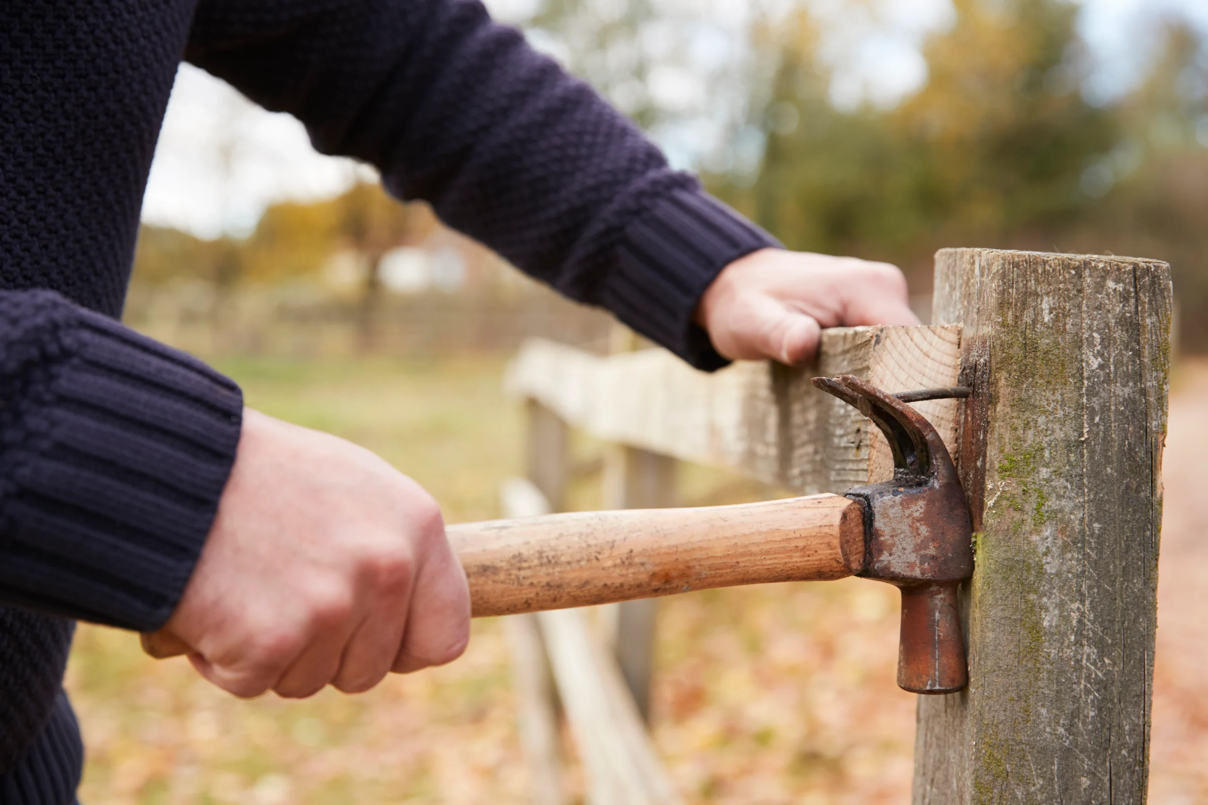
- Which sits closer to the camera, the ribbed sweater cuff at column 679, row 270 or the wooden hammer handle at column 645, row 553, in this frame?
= wooden hammer handle
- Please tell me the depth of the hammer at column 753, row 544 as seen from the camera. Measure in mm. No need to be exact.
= 471
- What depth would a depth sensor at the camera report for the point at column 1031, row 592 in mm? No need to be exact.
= 454
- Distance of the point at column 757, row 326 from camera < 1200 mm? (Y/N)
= Y
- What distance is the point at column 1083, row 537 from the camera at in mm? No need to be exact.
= 453
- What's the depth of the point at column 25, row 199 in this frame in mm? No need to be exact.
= 472
